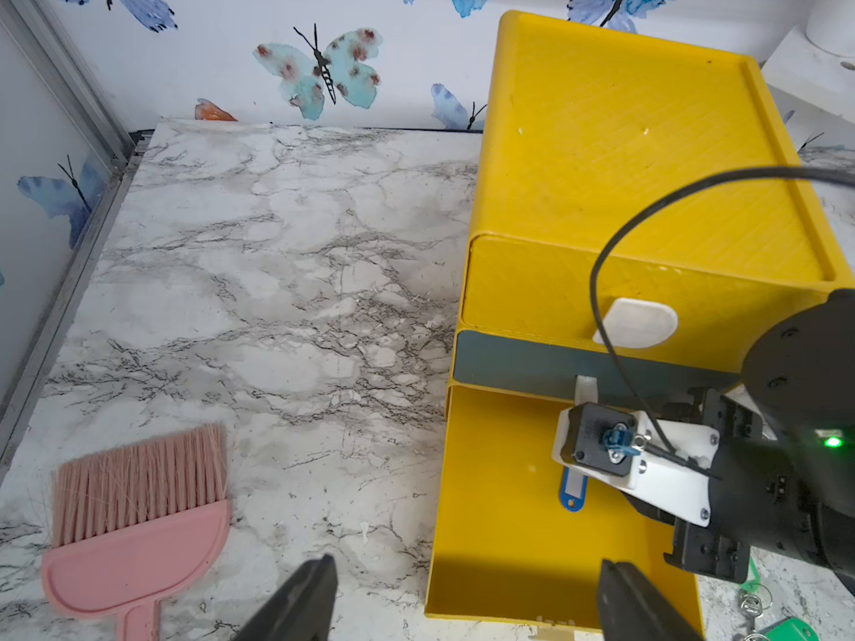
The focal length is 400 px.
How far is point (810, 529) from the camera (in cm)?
16.9
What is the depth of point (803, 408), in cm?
13.4
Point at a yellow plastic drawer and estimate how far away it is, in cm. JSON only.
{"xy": [516, 554], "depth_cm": 32.0}
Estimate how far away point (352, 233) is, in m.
0.46
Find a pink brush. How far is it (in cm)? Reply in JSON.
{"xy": [140, 527], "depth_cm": 29.8}
